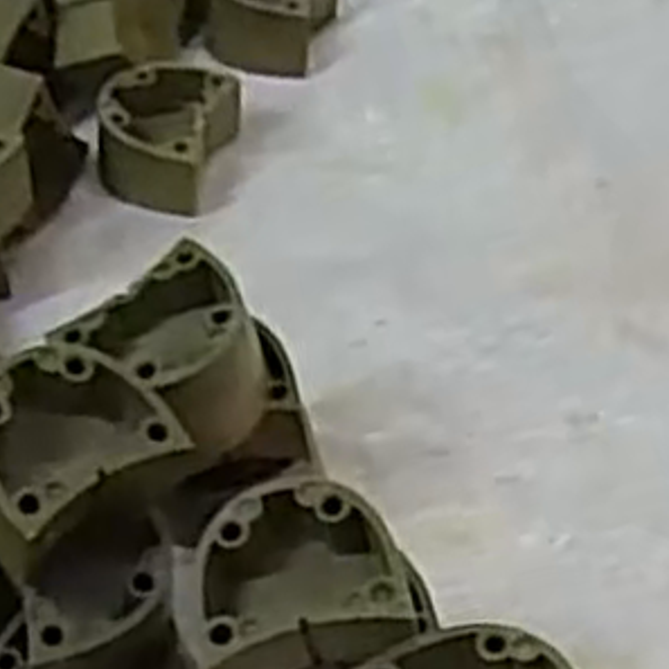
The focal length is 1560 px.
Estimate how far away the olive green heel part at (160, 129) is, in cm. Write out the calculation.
Edges: (170, 61), (170, 214)
Actual size ≈ 5.0 cm
Size in pixels = 214 - 61 = 153 px
Depth = focal length * actual size / size in pixels = 1560 * 5.0 / 153 = 51.0 cm
